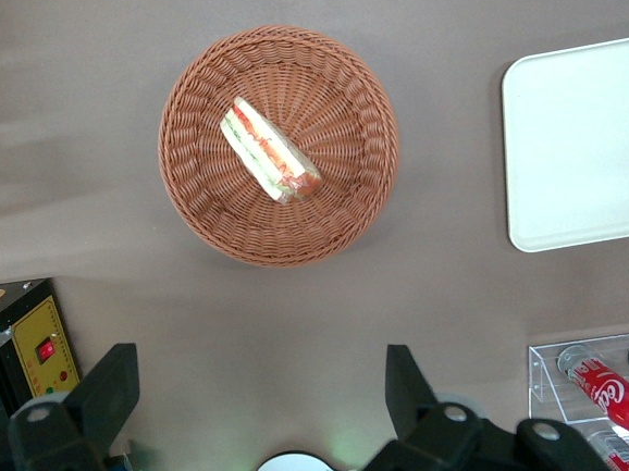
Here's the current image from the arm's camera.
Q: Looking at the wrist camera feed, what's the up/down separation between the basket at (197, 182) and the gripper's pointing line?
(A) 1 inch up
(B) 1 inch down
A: A
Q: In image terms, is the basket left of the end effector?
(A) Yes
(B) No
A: A
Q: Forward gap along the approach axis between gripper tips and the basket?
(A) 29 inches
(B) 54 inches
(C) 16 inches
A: C
